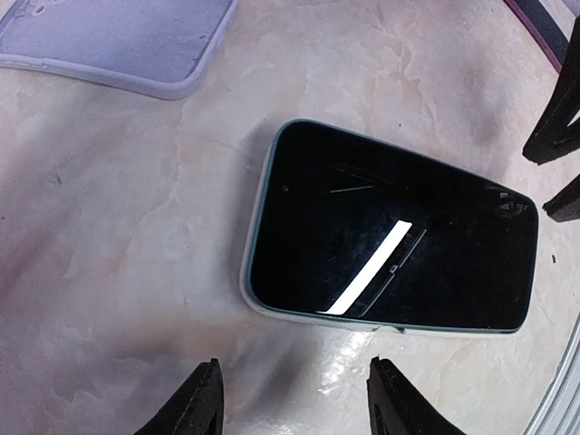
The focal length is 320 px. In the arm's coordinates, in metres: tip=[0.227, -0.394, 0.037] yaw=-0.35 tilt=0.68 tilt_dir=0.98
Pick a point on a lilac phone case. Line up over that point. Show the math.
Lilac phone case: pixel (151, 47)
Spot straight below the gripper: (281, 356)
Gap right in the image ≈ -0.064 m
Gap up in the image ≈ 0.143 m
Image right, in the arm's axes = (cos(yaw), sin(yaw)) = (cos(-0.35), sin(-0.35)) = (0.939, -0.343)
Image up, in the arm's axes = (-sin(yaw), cos(yaw)) = (0.343, 0.939)
Move = gap right × image right + gap up × image up = -0.064 × (0.939, -0.343) + 0.143 × (0.343, 0.939) = (-0.011, 0.156) m
Target = tip + move = (0.227, -0.394) + (-0.011, 0.156) = (0.216, -0.238) m
Distance to move = √((-0.011)² + 0.156²) = 0.156 m
Lined up to begin with (within 0.02 m)? 0.156 ≥ 0.02, so no
